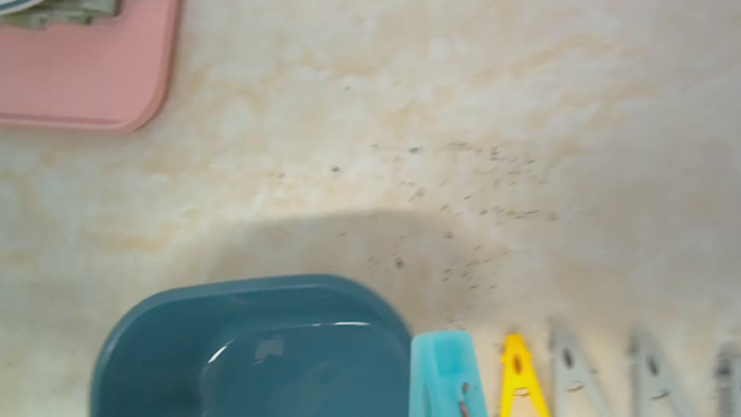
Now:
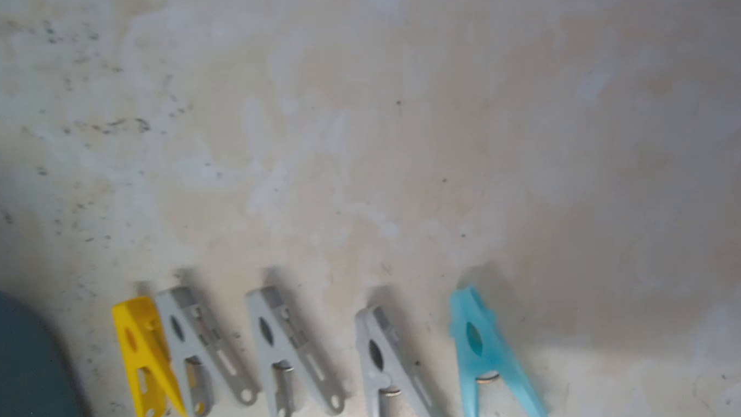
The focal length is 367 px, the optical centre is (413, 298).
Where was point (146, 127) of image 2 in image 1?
[554, 218]
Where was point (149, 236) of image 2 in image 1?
[533, 289]
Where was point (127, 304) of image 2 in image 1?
[516, 337]
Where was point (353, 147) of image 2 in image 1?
[720, 249]
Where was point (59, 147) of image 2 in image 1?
[472, 222]
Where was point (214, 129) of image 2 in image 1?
[613, 225]
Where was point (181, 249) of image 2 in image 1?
[560, 302]
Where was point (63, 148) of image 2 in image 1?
[476, 222]
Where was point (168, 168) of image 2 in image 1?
[566, 245]
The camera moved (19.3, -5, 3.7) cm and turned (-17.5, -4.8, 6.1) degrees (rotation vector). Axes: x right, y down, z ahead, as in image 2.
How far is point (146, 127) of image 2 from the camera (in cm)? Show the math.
Match in image 1: (554, 218)
Lens distortion: small, but non-square pixels can throw off triangulation
Depth ≈ 14.2 cm
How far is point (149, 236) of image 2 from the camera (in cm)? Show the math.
Match in image 1: (533, 289)
Lens distortion: small
Corrected for the turn = (533, 289) rotated by (17.5, 4.8, -6.1) degrees = (569, 154)
Shift in x = 569 - 149 = 420 px
Pixels from centre = 569 - 413 = 156 px
Depth = (focal length * move right - pixels from centre * move ahead) / shift = (367 * 19.3 - 156 * 3.7) / 420 = (7083.1 - 577.2) / 420 = 6505.9 / 420 = 15.5 cm
